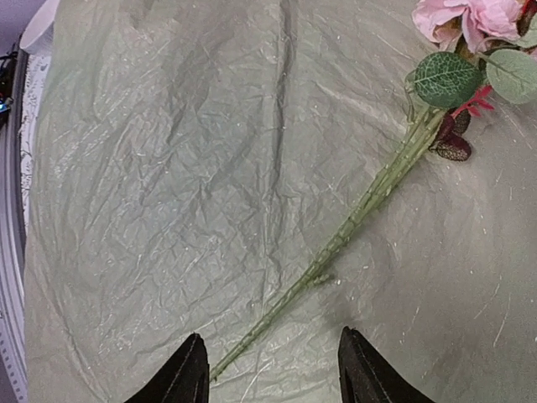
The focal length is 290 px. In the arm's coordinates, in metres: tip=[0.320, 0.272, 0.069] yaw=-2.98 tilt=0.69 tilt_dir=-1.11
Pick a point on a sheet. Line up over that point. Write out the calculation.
Sheet: at (213, 134)
Where the gripper would land: (298, 316)
Error right in the image ≈ -0.052 m
Error up in the image ≈ 0.114 m
Image right, in the arm's axes = (cos(yaw), sin(yaw)) = (cos(-2.98), sin(-2.98)) = (-0.987, -0.161)
Image up, in the arm's axes = (-sin(yaw), cos(yaw)) = (0.161, -0.987)
Move = error right · image right + error up · image up = -0.052 · (-0.987, -0.161) + 0.114 · (0.161, -0.987) = (0.070, -0.104) m
Target = tip + move = (0.320, 0.272) + (0.070, -0.104) = (0.390, 0.168) m
Distance to move = √(0.070² + (-0.104)²) = 0.125 m
Lined up before moving (within 0.02 m)? 0.125 ≥ 0.02, so no
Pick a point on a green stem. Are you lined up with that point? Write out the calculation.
Green stem: at (422, 130)
Where the gripper would land: (298, 316)
Error right in the image ≈ 0.074 m
Error up in the image ≈ 0.096 m
Image right, in the arm's axes = (cos(yaw), sin(yaw)) = (cos(-2.98), sin(-2.98)) = (-0.987, -0.161)
Image up, in the arm's axes = (-sin(yaw), cos(yaw)) = (0.161, -0.987)
Move = error right · image right + error up · image up = 0.074 · (-0.987, -0.161) + 0.096 · (0.161, -0.987) = (-0.058, -0.107) m
Target = tip + move = (0.320, 0.272) + (-0.058, -0.107) = (0.262, 0.165) m
Distance to move = √((-0.058)² + (-0.107)²) = 0.122 m
Lined up (within 0.02 m)? 0.122 ≥ 0.02, so no
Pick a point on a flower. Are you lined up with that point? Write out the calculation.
Flower: at (480, 17)
Where the gripper would land: (298, 316)
Error right in the image ≈ 0.117 m
Error up in the image ≈ 0.148 m
Image right, in the arm's axes = (cos(yaw), sin(yaw)) = (cos(-2.98), sin(-2.98)) = (-0.987, -0.161)
Image up, in the arm's axes = (-sin(yaw), cos(yaw)) = (0.161, -0.987)
Move = error right · image right + error up · image up = 0.117 · (-0.987, -0.161) + 0.148 · (0.161, -0.987) = (-0.092, -0.165) m
Target = tip + move = (0.320, 0.272) + (-0.092, -0.165) = (0.228, 0.107) m
Distance to move = √((-0.092)² + (-0.165)²) = 0.189 m
Lined up (within 0.02 m)? 0.189 ≥ 0.02, so no
